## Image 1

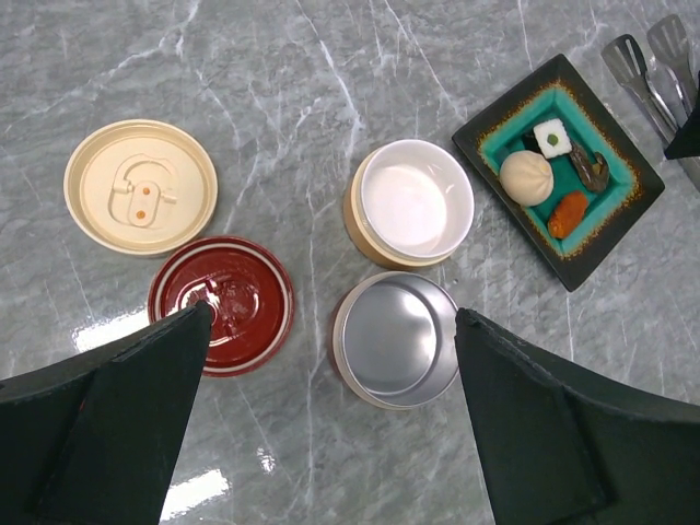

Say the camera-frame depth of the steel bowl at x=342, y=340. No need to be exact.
339 mm

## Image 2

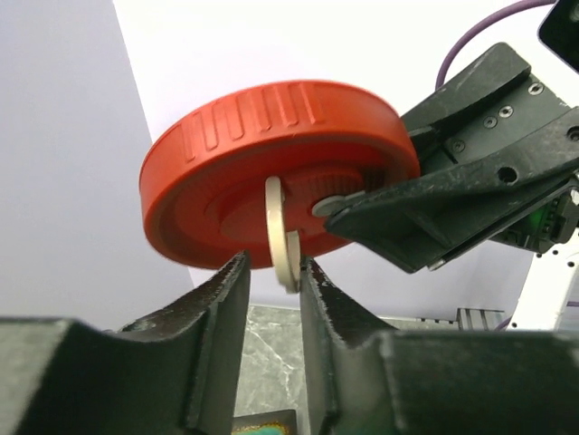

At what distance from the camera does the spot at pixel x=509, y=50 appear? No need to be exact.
162 mm

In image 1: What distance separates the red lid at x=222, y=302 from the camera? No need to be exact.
365 mm

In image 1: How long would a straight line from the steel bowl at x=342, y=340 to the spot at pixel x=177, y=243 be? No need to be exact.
160 mm

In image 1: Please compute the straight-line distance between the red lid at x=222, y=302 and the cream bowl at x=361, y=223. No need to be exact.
137 mm

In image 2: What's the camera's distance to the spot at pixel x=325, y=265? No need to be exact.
866 mm

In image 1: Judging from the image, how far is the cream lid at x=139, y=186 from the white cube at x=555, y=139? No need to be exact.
421 mm

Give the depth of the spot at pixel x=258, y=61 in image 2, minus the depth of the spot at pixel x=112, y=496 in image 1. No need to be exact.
614 mm

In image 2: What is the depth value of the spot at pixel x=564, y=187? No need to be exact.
160 mm

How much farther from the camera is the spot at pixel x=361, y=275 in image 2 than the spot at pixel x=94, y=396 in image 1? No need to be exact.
767 mm

